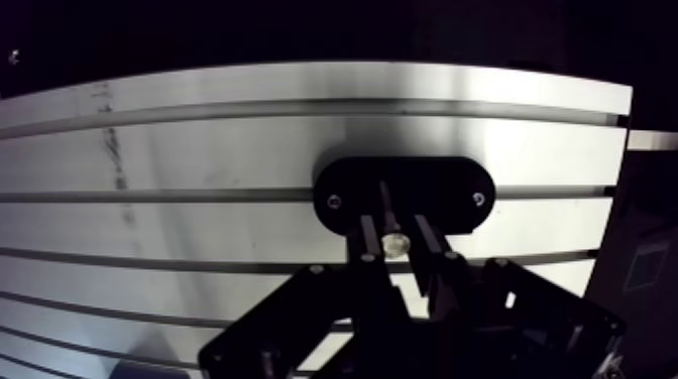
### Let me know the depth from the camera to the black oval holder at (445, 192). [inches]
8.2in

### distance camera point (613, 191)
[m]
0.217m

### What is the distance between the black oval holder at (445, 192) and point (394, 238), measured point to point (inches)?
2.1in

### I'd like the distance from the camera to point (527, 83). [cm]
19.2cm

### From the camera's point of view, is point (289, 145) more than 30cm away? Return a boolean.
false

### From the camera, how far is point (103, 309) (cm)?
26.6cm

